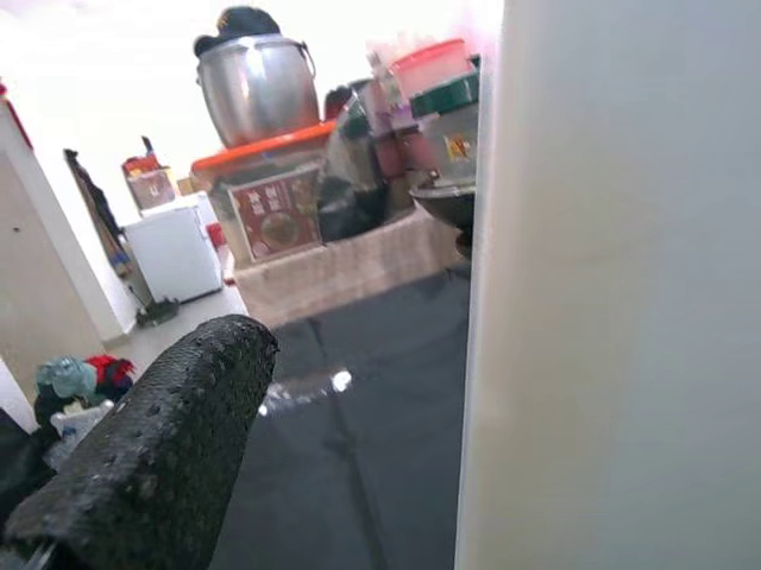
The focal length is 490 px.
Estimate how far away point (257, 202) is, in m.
1.159
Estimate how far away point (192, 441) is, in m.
0.068
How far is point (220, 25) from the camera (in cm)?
118.4
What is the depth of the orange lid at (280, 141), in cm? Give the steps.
Physical size ≈ 35.6 cm
Edge pixels: (193, 172), (335, 122)
Apparent size = √((335 − 193)² + (172 − 122)²) = 151 px
Depth = focal length × physical size ÷ apparent size = 490 × 35.6 ÷ 151 = 115.5 cm
